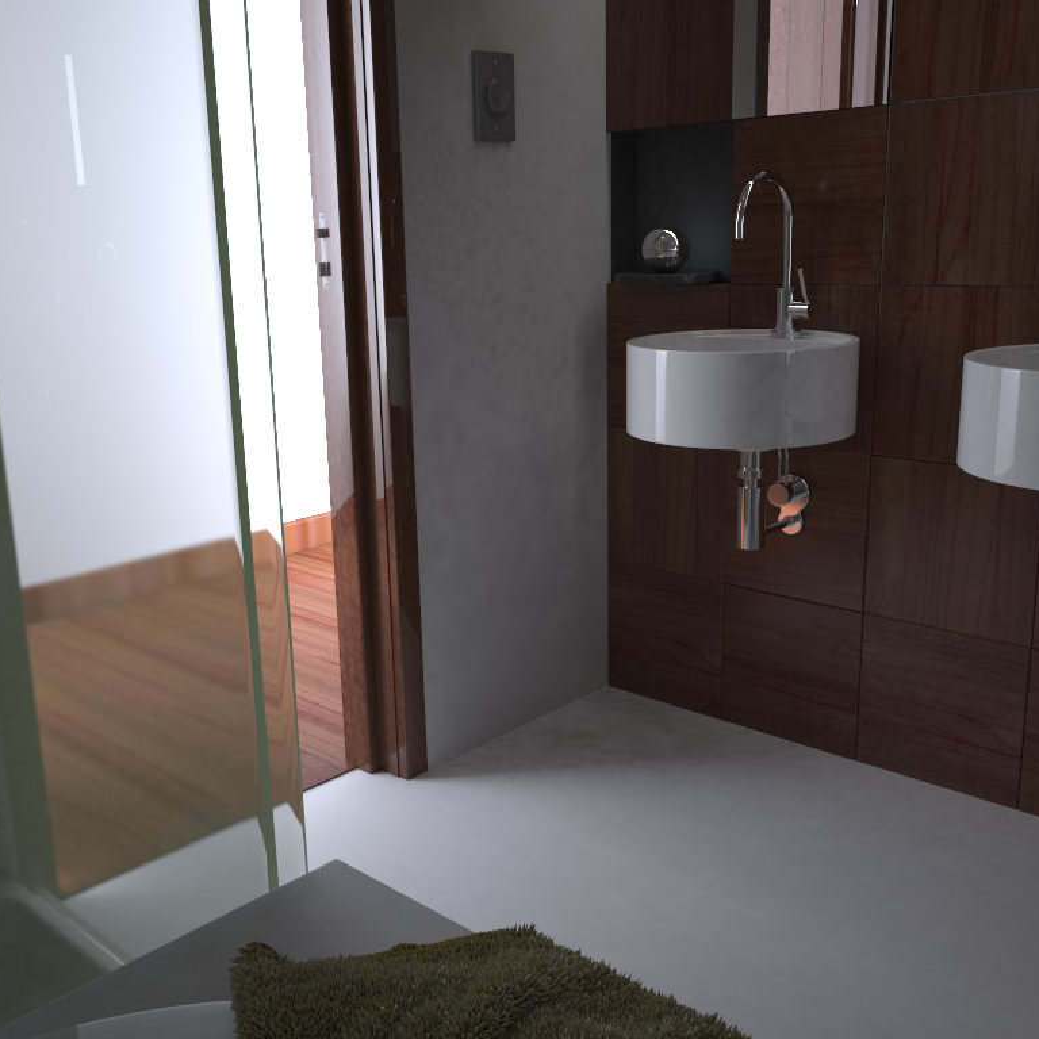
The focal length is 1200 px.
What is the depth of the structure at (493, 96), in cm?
232.0
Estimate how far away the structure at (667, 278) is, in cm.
254.3
